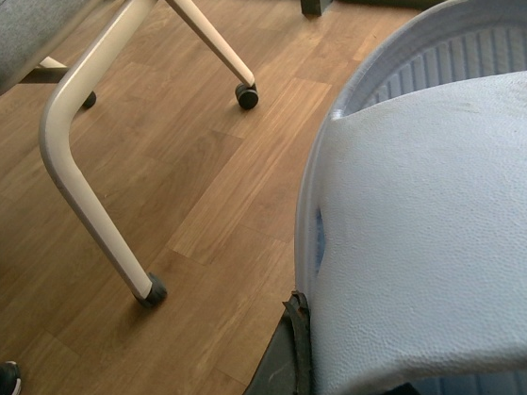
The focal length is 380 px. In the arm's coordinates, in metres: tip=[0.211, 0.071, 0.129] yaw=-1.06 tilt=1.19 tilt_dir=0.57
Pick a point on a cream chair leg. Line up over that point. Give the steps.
Cream chair leg: at (82, 77)
Where the gripper would land: (310, 302)
Error right in the picture ≈ -0.247 m
Error up in the picture ≈ 0.343 m
Picture right, in the arm's axes = (cos(yaw), sin(yaw)) = (cos(-1.06), sin(-1.06)) = (0.489, -0.872)
Picture up, in the arm's axes = (-sin(yaw), cos(yaw)) = (0.872, 0.489)
Move = error right × picture right + error up × picture up = -0.247 × (0.489, -0.872) + 0.343 × (0.872, 0.489) = (0.178, 0.383) m
Goal = tip + move = (0.211, 0.071) + (0.178, 0.383) = (0.389, 0.454) m
Length of the move = √(0.178² + 0.383²) = 0.422 m
Lined up already (within 0.02 m)? 0.422 ≥ 0.02, so no
